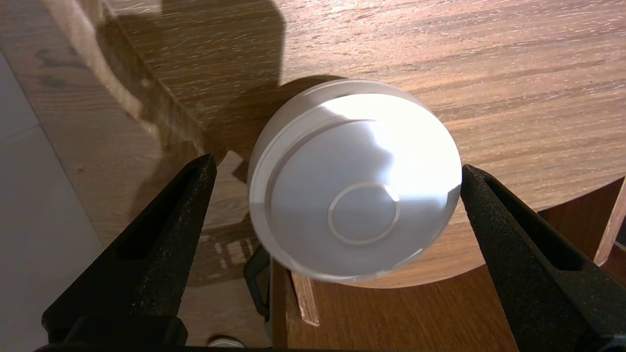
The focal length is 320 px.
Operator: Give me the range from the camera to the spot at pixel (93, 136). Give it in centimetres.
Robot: 79.6 cm, roughly.
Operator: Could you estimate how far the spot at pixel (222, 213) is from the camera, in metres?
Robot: About 0.911 m from the camera.
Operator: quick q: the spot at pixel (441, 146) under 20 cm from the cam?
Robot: yes
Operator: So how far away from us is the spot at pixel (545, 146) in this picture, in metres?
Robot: 0.174 m from the camera.
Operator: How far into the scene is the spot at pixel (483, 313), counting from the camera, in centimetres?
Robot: 31.9 cm from the camera.
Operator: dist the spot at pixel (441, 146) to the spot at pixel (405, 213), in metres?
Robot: Roughly 0.027 m.
